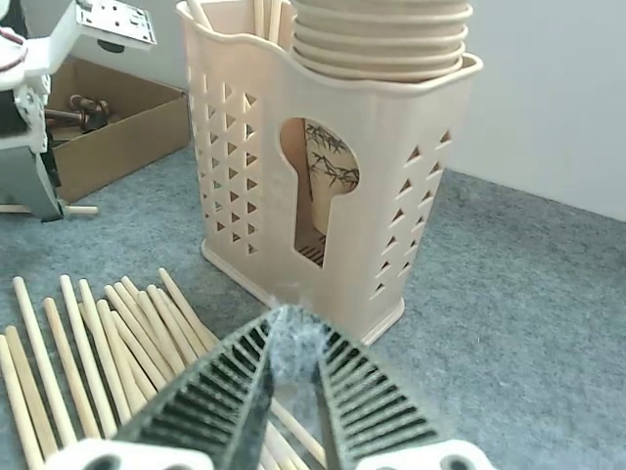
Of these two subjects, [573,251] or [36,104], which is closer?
[36,104]

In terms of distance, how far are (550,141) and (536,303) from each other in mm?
177

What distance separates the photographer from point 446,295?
1.007 ft

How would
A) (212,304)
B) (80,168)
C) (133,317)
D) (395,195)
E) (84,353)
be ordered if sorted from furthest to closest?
(80,168), (212,304), (133,317), (84,353), (395,195)

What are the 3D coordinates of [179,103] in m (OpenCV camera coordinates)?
(-0.133, -0.121, 0.406)

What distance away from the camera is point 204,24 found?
0.225m

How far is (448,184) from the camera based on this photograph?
435mm

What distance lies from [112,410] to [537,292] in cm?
28.0

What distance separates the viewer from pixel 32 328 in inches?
9.58

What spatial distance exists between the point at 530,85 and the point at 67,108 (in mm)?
465

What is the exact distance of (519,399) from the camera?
0.803 feet

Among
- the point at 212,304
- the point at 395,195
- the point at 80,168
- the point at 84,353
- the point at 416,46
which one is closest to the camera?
the point at 416,46

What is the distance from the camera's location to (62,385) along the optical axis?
8.76 inches

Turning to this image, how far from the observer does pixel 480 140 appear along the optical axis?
0.436 metres

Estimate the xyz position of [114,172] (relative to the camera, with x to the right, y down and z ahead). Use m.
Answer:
(-0.176, -0.053, 0.371)

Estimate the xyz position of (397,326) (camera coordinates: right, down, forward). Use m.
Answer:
(0.046, 0.058, 0.280)

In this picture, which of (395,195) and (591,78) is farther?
(591,78)

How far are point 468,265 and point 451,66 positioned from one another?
19.5 cm

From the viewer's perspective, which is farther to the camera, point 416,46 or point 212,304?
point 212,304

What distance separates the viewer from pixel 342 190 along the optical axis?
199mm

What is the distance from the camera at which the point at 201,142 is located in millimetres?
257

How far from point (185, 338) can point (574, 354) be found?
0.772 ft

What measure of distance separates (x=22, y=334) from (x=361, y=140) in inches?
8.51
